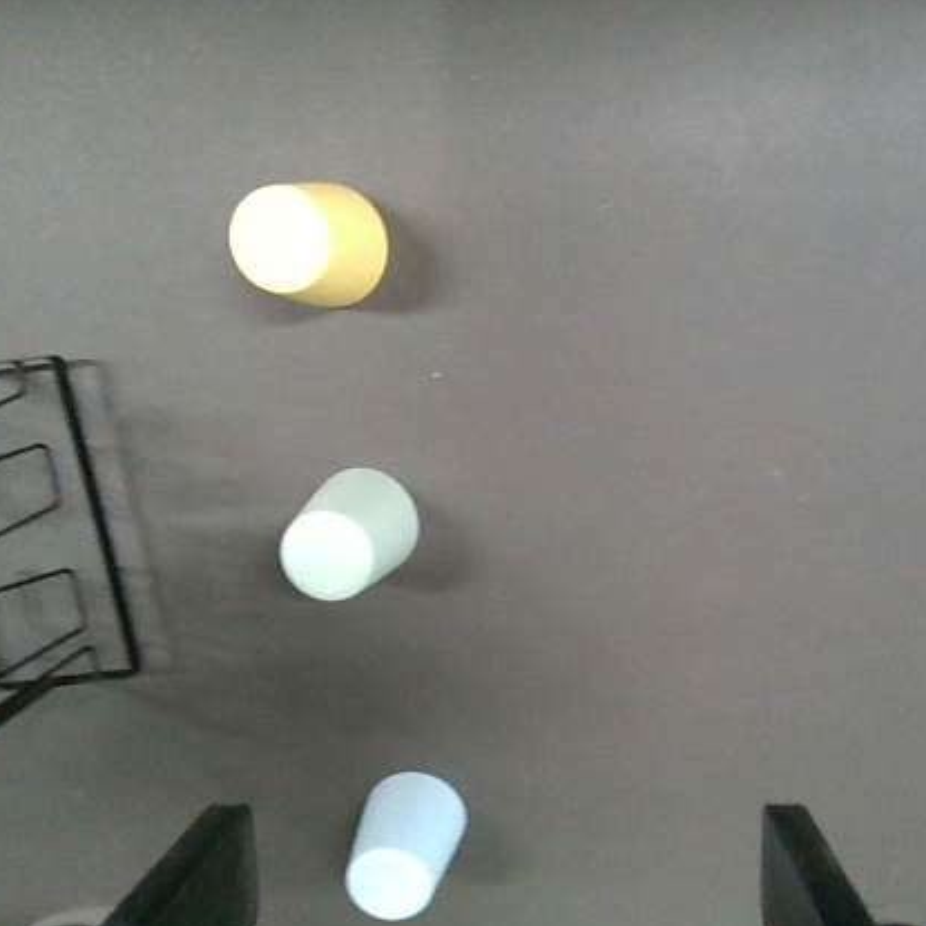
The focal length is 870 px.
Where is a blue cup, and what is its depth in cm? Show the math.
Position in the image: (404, 846)
Endpoints: (377, 917), (431, 775)
Size in the image = sqrt((431 - 377)^2 + (917 - 775)^2) = 152 px
True size ≈ 10.4 cm
Distance from the camera = focal length * true size / size in the image = 870 * 10.4 / 152 = 59.5 cm
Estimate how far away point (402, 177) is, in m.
0.533
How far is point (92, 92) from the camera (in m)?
0.529
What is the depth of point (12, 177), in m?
0.546
